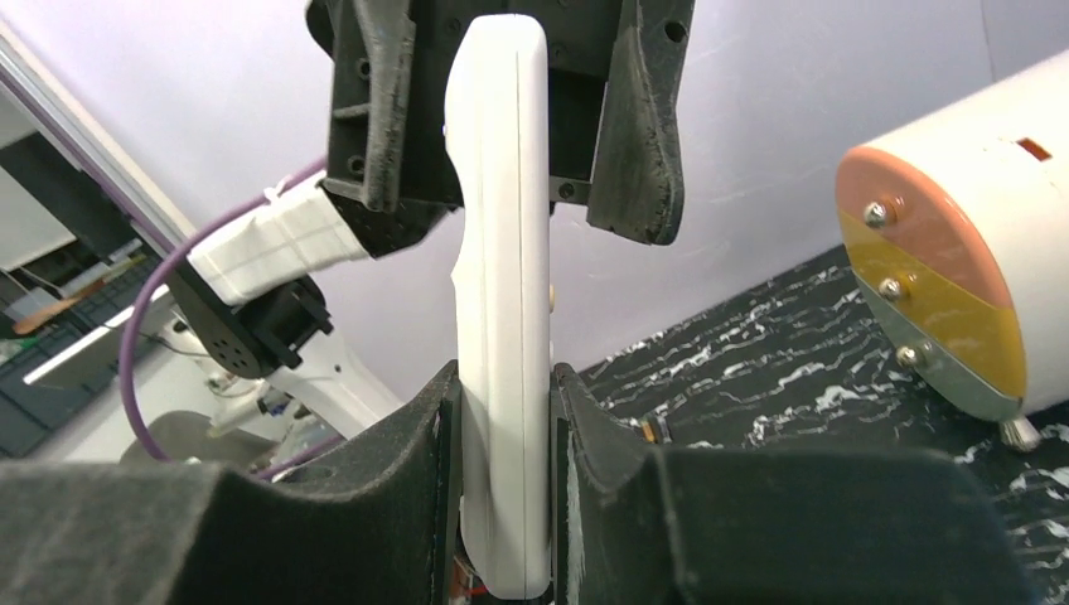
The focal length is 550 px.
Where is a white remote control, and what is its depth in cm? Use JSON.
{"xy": [499, 74], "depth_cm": 11.2}
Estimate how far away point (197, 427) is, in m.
1.538
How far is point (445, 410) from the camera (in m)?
0.110
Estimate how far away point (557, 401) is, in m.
0.113
